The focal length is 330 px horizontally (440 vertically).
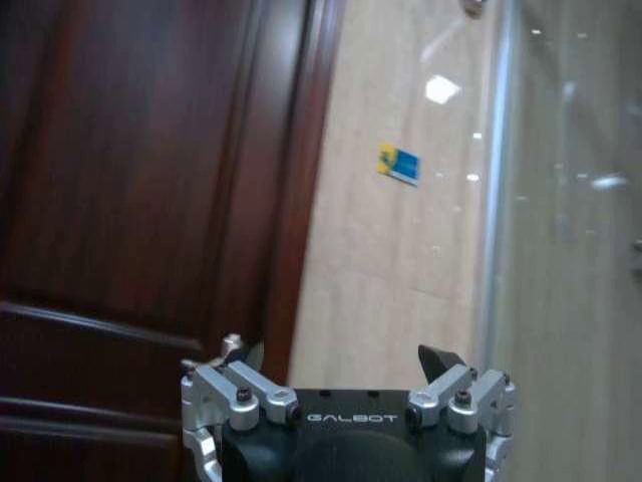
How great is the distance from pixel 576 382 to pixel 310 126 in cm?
93.8

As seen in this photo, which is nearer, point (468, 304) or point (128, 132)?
point (128, 132)

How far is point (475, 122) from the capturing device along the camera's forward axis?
2.832 ft

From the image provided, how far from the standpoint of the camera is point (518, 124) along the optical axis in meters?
0.891

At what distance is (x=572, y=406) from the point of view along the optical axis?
3.018 feet

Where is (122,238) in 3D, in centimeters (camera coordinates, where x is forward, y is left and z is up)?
(67.1, 41.3, 0.9)

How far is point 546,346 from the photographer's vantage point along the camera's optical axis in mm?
882

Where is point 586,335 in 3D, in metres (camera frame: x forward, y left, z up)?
(0.985, -0.808, -0.210)

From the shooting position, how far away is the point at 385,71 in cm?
79.2

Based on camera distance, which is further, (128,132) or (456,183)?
(456,183)

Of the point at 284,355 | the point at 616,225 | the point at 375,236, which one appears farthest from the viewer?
the point at 616,225

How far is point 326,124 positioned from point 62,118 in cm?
54.0

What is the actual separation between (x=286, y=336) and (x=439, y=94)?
59.8 cm

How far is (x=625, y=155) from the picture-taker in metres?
1.043

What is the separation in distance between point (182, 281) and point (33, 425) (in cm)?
31.0

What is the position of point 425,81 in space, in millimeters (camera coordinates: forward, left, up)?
(826, -262, 310)

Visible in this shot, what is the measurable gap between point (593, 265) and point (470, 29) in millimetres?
684

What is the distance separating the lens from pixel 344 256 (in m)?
0.712

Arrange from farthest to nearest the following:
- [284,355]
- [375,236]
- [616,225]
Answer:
[616,225], [375,236], [284,355]

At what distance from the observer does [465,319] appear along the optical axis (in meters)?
0.790

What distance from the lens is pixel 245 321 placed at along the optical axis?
28.64 inches

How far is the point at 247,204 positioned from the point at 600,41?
1.323 metres

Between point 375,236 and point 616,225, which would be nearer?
point 375,236
